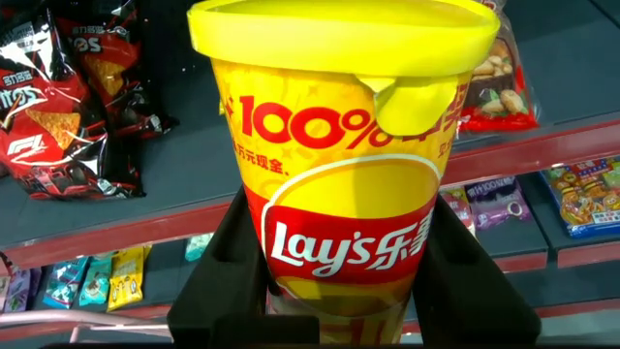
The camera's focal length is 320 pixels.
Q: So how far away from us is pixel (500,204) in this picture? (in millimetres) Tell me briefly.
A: Looking through the camera, pixel (500,204) is about 639 mm away.
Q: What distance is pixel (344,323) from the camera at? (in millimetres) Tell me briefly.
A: Relative to the camera, pixel (344,323) sits at a depth of 81 mm.
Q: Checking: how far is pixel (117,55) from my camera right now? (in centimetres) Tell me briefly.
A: The depth of pixel (117,55) is 43.1 cm.
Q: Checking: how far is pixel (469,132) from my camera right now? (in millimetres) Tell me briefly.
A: The camera is separated from pixel (469,132) by 305 mm.
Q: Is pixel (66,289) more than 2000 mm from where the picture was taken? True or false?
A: false
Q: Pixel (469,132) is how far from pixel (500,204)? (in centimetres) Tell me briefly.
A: The estimated distance from pixel (469,132) to pixel (500,204) is 42.0 cm.
